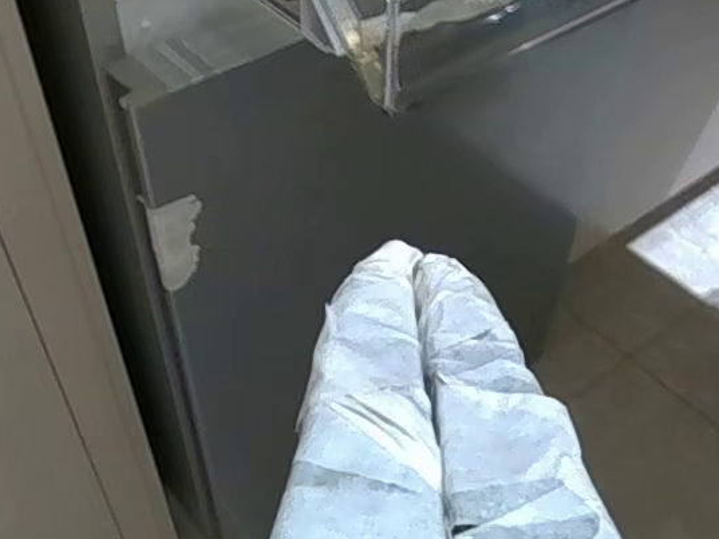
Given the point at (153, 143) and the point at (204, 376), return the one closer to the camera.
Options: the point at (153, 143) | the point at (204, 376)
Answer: the point at (153, 143)
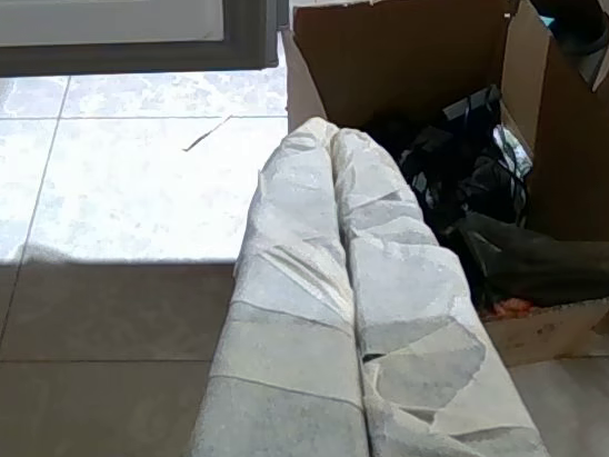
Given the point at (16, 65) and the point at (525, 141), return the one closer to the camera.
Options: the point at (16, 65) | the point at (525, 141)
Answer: the point at (16, 65)
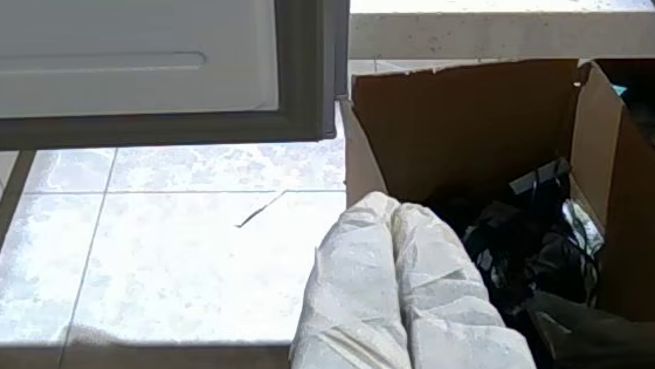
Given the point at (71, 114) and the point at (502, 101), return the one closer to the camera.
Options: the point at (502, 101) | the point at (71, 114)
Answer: the point at (71, 114)
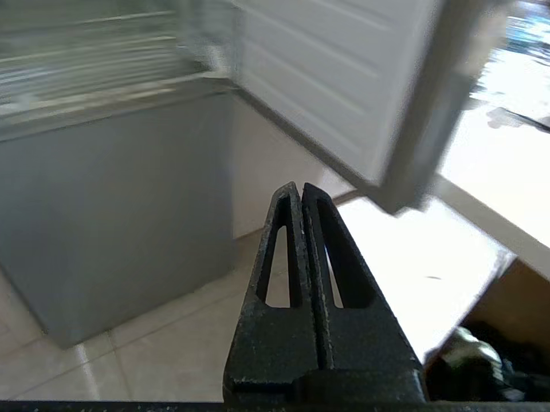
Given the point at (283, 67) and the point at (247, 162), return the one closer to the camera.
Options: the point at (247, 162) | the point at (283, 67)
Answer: the point at (283, 67)
